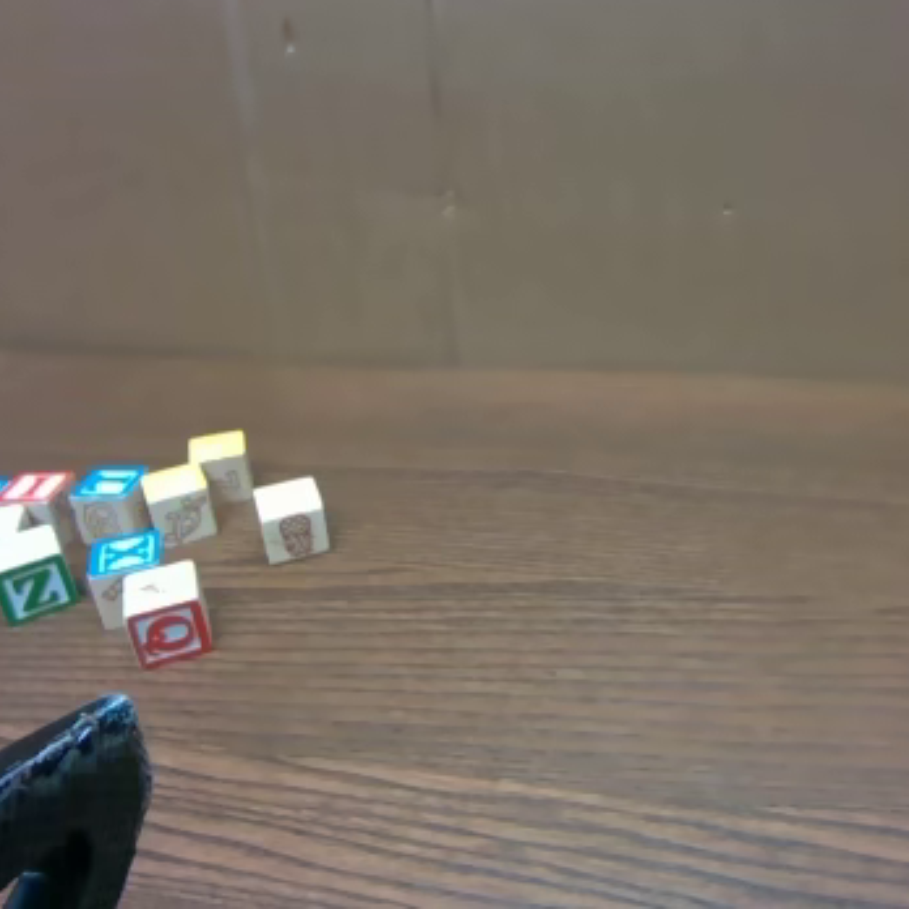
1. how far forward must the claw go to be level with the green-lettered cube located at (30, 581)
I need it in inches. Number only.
9.9
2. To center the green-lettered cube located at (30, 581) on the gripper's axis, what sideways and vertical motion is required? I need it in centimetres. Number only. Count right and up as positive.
[-24.0, -15.0]
